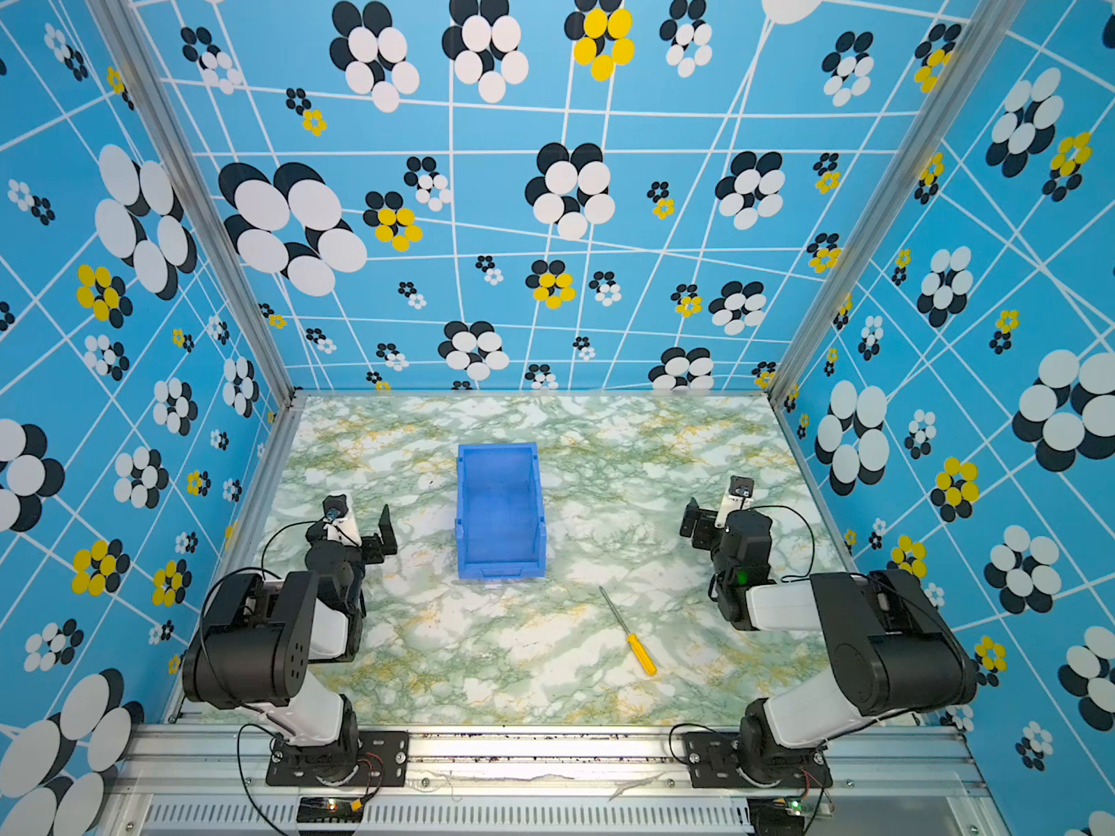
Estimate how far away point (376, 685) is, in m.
0.819
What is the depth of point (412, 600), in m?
0.909
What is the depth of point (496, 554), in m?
0.972
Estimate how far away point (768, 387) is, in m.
1.241
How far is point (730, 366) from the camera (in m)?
1.202
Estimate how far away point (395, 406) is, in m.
1.210
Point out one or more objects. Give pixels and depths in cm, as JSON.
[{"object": "blue plastic bin", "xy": [499, 506], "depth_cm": 102.7}]
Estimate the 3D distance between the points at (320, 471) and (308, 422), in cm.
15.3
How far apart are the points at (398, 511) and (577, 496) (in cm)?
36.3
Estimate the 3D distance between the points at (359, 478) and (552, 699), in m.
0.569
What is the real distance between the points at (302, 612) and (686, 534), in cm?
66.3
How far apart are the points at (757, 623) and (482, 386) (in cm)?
79.8
